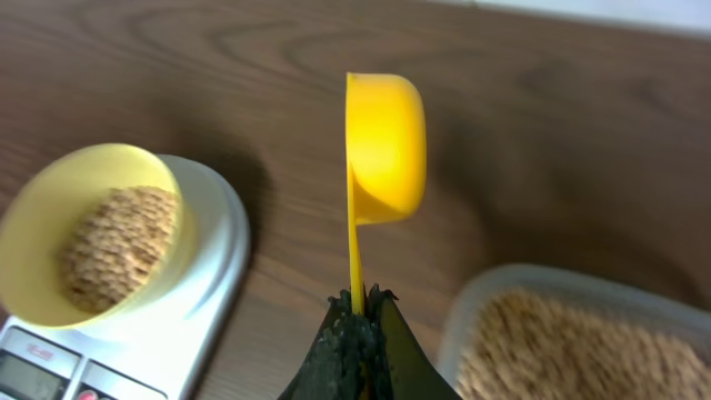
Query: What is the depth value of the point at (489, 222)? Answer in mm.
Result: 284
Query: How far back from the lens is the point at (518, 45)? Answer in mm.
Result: 352
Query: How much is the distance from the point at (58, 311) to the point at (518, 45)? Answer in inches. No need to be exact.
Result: 17
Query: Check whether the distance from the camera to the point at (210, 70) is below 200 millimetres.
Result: No
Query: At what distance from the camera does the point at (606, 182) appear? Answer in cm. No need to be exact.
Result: 29
